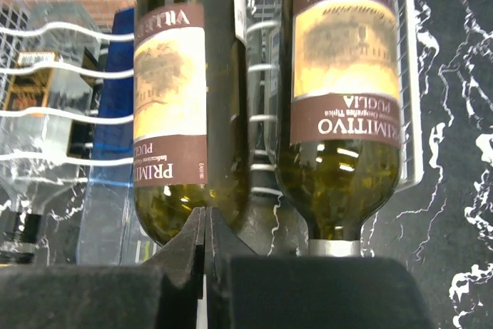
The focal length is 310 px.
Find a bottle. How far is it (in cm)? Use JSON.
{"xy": [339, 144], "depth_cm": 16.2}
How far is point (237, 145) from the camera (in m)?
0.183
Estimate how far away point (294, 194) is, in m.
0.179
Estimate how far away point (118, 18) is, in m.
0.326
